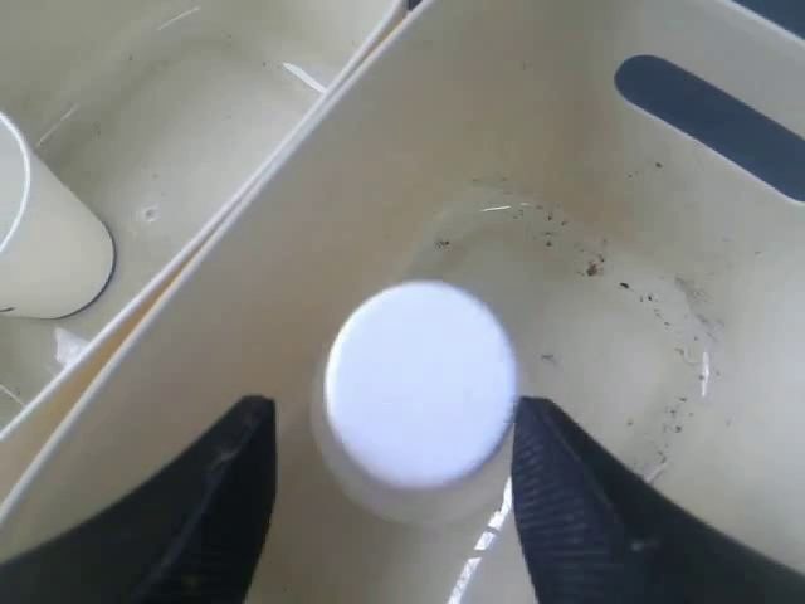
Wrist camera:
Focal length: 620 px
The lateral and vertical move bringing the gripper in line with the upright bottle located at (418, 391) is 0.004 metres right and 0.008 metres up.
